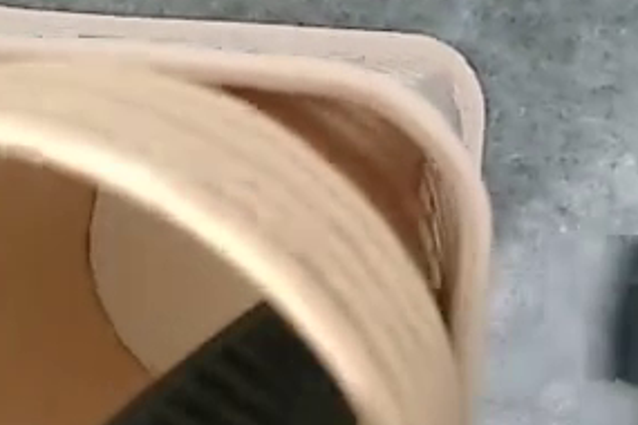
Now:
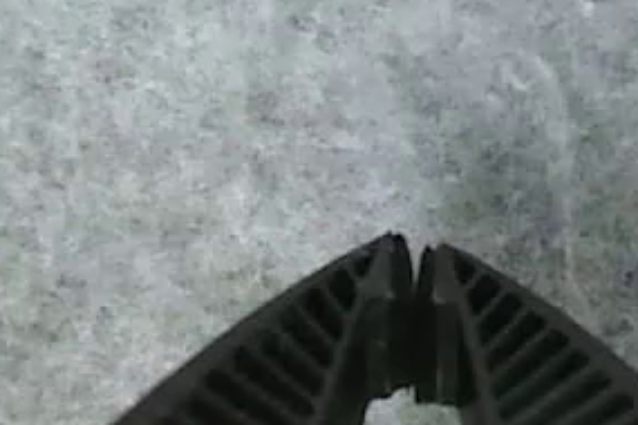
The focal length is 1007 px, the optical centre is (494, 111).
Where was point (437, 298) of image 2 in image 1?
on the gripper
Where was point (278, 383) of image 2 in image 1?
on the gripper
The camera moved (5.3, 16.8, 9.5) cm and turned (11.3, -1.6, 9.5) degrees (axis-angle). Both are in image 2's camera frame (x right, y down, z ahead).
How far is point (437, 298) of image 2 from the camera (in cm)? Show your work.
Match in image 1: it moves with the camera, so can't triangulate
Depth by eye ≈ 11.5 cm
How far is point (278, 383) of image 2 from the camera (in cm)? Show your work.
Match in image 1: it moves with the camera, so can't triangulate
Depth by eye ≈ 10.4 cm
